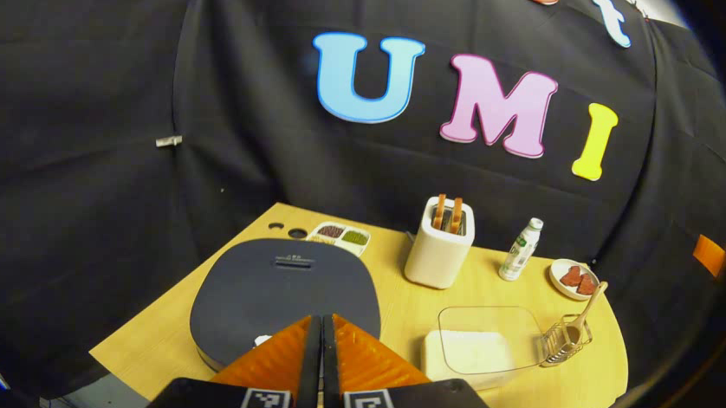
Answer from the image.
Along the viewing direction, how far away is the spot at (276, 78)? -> 30.4 inches
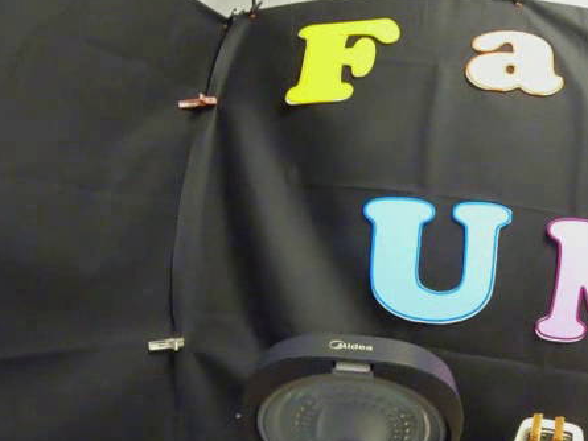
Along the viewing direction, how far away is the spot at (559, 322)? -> 30.0 inches
